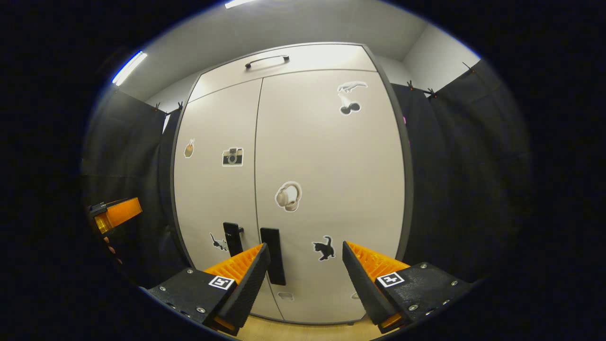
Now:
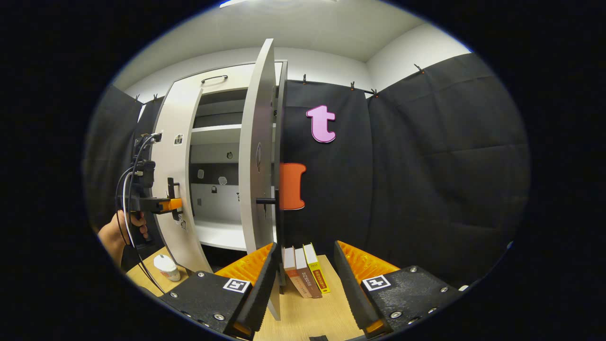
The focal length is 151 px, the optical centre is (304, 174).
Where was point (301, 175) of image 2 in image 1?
hidden
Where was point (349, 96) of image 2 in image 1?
[411, 97]
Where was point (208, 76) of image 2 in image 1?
[254, 59]
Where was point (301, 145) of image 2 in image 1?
hidden
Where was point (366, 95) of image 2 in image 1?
[426, 96]
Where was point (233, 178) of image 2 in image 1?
hidden
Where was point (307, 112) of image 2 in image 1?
hidden
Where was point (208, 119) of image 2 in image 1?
hidden
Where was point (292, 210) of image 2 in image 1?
hidden
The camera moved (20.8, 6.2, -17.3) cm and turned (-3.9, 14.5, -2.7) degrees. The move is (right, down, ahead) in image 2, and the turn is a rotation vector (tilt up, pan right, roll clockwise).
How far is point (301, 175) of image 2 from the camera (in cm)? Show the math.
Same point in image 1: hidden, so can't triangulate
Depth ≈ 90.2 cm
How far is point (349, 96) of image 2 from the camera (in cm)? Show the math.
Same point in image 1: (411, 97)
Lens distortion: too large to triangulate
Depth ≈ 96.4 cm
